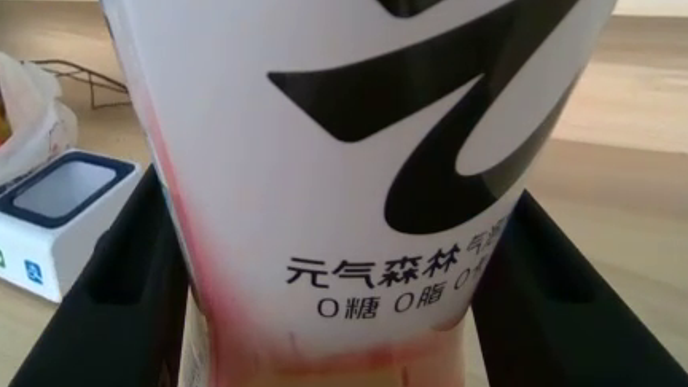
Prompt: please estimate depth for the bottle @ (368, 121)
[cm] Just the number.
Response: 5.6

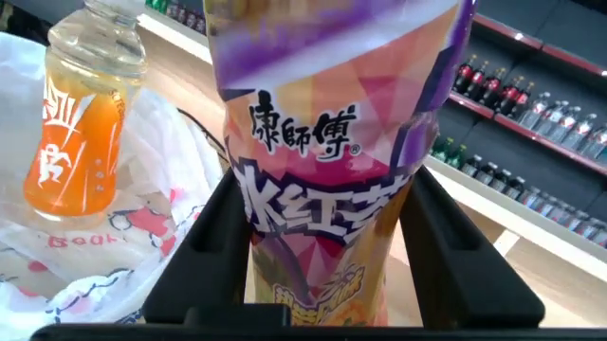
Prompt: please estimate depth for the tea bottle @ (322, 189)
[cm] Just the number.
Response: 6.9

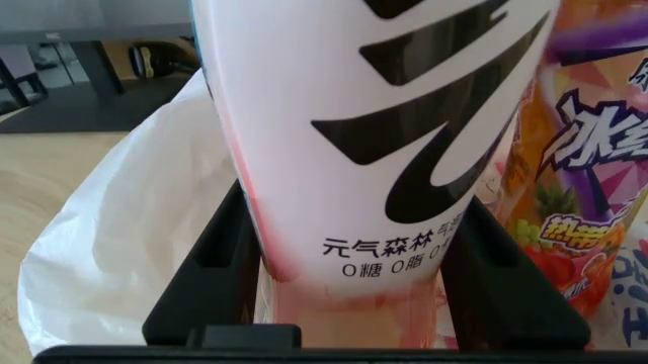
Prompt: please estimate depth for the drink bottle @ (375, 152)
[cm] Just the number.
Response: 5.5

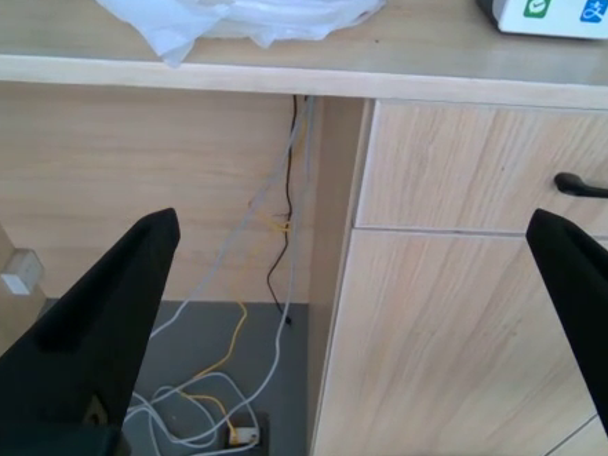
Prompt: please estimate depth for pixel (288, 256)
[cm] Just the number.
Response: 119.5

